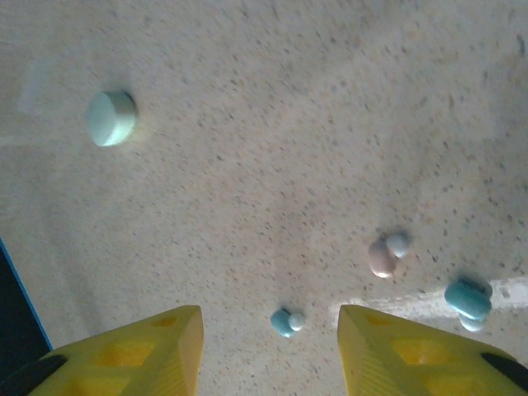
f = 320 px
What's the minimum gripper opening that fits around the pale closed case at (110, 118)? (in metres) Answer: 0.052 m
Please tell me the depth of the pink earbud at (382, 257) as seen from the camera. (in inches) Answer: 7.4 in
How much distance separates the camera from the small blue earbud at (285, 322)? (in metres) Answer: 0.249 m
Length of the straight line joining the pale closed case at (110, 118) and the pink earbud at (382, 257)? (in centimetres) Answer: 25.2 cm
